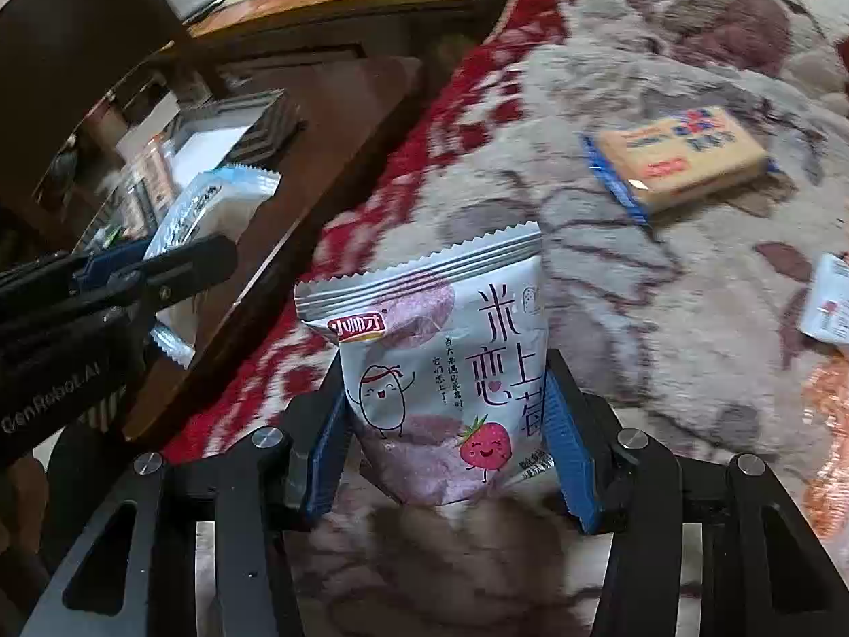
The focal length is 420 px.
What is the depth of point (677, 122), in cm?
22.4
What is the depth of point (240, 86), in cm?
48.1
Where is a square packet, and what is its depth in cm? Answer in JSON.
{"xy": [443, 336], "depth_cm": 9.7}
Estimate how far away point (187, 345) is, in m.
0.139
